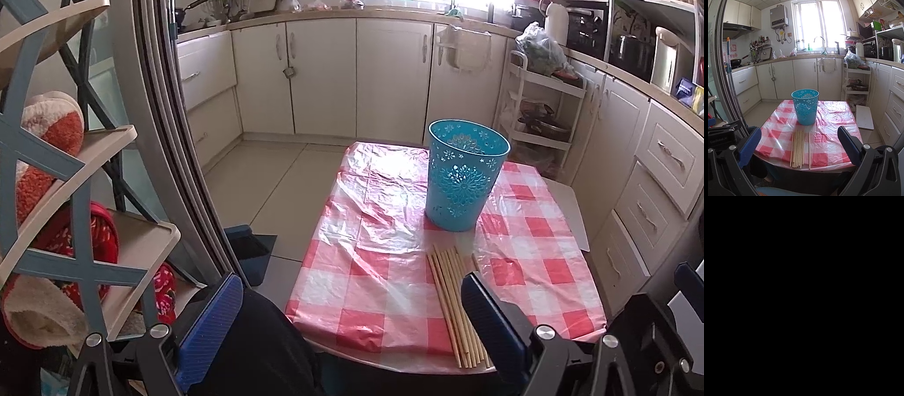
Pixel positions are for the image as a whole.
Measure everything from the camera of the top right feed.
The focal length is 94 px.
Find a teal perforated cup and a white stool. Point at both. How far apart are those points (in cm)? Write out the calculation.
Teal perforated cup: at (805, 107), depth ≈ 41.7 cm
White stool: at (864, 117), depth ≈ 68.2 cm
Difference across the image ≈ 56.7 cm
Depth difference = 68.2 − 41.7 = 26.5 cm
Total distance = √(difference across the image² + depth difference²) = √(56.7² + 26.5²) = 62.6 cm
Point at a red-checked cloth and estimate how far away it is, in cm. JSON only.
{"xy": [830, 145], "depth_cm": 33.2}
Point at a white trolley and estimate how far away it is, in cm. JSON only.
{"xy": [857, 92], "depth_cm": 103.1}
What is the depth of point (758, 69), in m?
1.491
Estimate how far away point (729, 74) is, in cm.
54.9
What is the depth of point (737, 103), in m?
0.673
